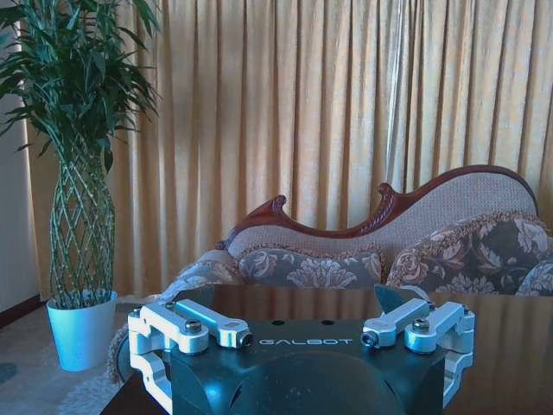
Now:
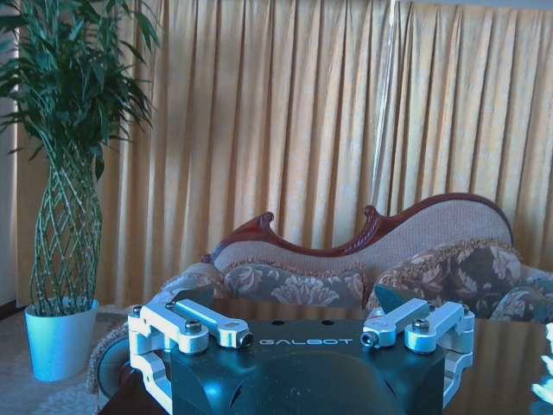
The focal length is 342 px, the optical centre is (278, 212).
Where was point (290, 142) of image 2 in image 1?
[299, 122]
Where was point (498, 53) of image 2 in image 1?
[519, 12]
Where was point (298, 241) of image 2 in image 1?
[312, 223]
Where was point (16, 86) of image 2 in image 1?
[21, 82]
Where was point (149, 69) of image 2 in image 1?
[151, 56]
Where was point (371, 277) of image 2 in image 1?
[389, 256]
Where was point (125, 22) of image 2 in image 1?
[124, 8]
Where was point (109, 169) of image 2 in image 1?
[119, 161]
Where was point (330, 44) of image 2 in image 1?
[336, 17]
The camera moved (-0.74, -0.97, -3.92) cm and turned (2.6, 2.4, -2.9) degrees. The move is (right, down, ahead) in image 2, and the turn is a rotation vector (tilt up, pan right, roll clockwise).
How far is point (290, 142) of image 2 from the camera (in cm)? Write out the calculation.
Same point in image 1: (299, 122)
Lens distortion: small
Corrected for the turn = (299, 122) rotated by (-2.6, -2.4, 2.9) degrees = (289, 139)
Parallax in y = 139 − 142 = -3 px, too small to triangulate
Estimated depth ≈ 239.0 cm
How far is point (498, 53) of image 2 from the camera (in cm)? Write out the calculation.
Same point in image 1: (519, 12)
Lens distortion: small
Corrected for the turn = (519, 12) rotated by (-2.6, -2.4, 2.9) degrees = (502, 49)
Parallax in x = 502 − 498 = 4 px, too small to triangulate
Estimated depth ≈ 236.9 cm
